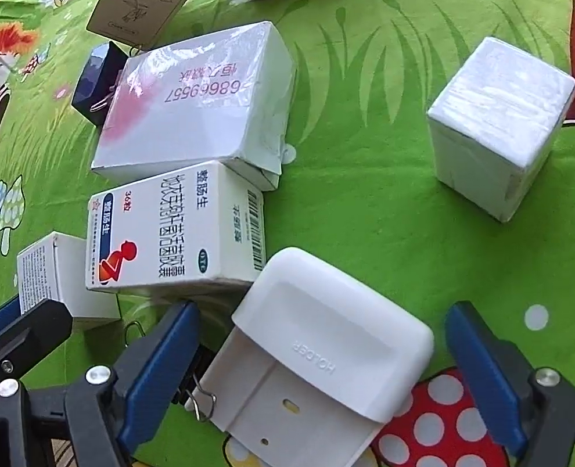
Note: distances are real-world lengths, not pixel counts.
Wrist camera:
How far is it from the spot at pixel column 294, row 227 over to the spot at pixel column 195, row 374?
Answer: Around 0.071m.
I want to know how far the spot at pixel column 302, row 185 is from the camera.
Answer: Around 0.147m.
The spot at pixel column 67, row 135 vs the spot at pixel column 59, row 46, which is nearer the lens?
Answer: The spot at pixel column 67, row 135.
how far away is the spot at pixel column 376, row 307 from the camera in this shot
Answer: Around 0.103m.
